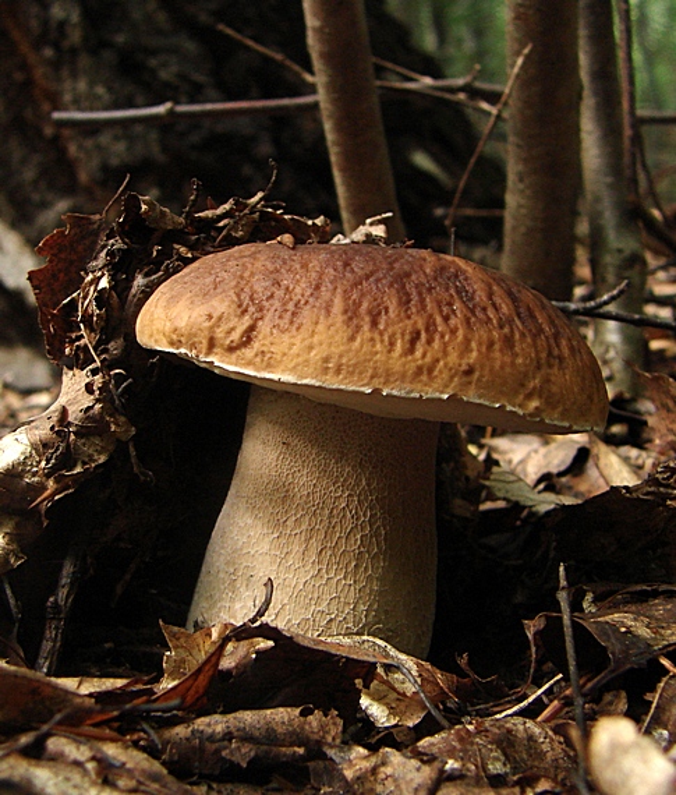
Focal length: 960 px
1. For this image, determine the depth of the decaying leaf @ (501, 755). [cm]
23 cm
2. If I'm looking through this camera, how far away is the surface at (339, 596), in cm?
29 cm
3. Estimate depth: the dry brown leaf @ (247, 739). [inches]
9 in
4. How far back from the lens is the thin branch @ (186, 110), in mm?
456 mm
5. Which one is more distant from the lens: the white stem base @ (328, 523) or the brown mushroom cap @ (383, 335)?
the white stem base
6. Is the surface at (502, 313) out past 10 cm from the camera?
yep
